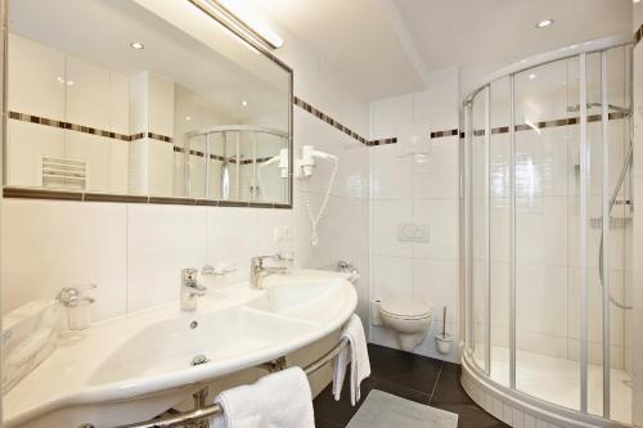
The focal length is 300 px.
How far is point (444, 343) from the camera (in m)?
2.332
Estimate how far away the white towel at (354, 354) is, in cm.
99.4
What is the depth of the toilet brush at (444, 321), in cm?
237.5
